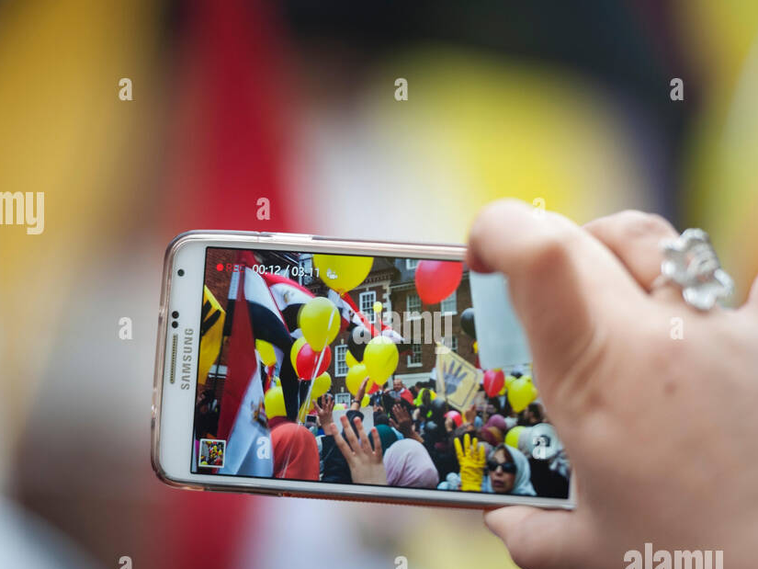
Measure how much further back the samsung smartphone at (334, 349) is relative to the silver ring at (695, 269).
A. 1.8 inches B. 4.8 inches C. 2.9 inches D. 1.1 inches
A.
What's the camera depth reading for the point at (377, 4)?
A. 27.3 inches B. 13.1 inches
B.
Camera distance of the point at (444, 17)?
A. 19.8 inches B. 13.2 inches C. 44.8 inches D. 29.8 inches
B.
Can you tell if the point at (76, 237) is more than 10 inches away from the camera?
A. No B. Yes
B.
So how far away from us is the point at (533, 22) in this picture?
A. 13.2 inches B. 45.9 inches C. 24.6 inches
A.
